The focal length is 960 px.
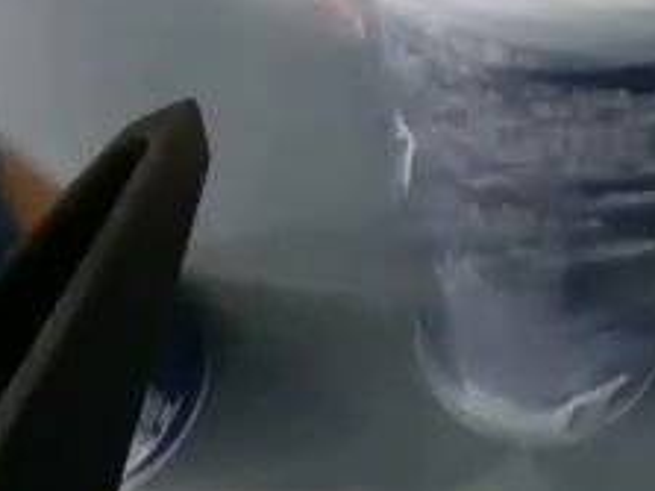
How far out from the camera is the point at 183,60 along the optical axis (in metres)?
0.295

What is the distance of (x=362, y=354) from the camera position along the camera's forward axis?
0.254 m

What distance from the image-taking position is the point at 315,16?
0.292 meters

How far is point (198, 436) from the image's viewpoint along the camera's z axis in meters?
0.255

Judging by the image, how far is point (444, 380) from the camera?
0.246 m

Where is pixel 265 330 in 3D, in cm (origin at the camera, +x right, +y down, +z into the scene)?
(-1.5, 2.2, 26.1)

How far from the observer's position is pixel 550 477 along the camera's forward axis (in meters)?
0.233

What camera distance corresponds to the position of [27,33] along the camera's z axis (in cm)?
30.9

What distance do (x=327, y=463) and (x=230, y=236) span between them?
0.222ft

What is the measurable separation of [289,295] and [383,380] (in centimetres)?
3.5

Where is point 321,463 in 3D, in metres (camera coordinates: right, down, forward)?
(0.000, 0.054, 0.246)

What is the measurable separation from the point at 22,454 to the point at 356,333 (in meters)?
0.174

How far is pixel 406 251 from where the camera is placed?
26.0cm

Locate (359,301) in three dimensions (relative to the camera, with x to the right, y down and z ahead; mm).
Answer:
(9, 15, 258)

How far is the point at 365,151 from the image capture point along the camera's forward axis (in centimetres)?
27.3

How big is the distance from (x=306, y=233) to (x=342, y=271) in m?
0.015
